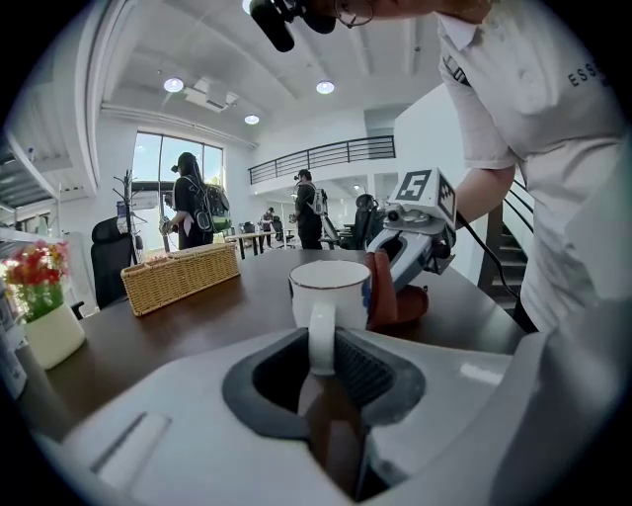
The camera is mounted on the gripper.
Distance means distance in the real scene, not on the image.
Distance (point (292, 135), point (194, 227)):
212.6 in
distance camera to point (194, 227):
35.8 in
farther target (point (390, 209), point (207, 287)):
point (207, 287)
camera-to-point (292, 135) distance:
176.4 in
point (242, 139) distance to camera:
177.4 in
